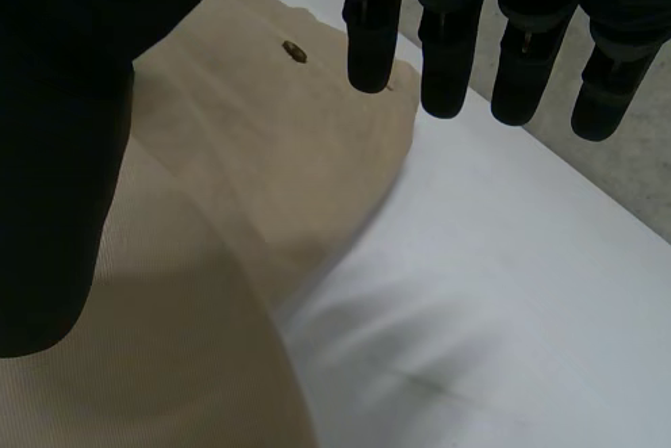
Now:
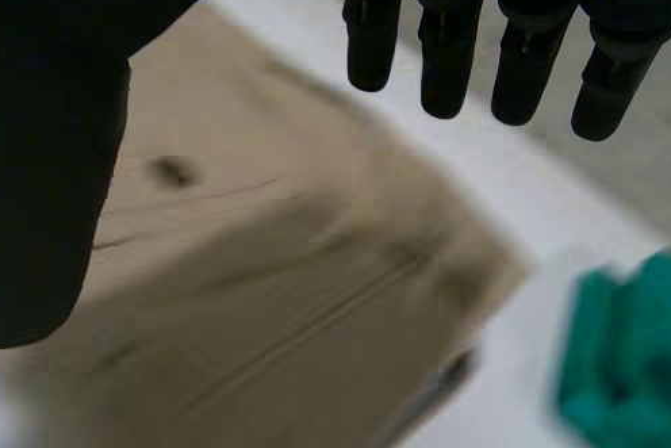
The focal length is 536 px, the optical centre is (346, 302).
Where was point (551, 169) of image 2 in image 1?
out of view
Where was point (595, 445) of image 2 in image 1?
out of view
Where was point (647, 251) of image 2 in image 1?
out of view
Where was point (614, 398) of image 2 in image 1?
out of view
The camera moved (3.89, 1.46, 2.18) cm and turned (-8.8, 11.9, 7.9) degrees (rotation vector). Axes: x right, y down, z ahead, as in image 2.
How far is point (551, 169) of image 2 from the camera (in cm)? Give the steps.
Same point in image 1: out of view, so can't triangulate
Depth by eye ~ 58.1 cm
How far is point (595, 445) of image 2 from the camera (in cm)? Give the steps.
Same point in image 1: out of view, so can't triangulate
Depth by eye ~ 25.6 cm
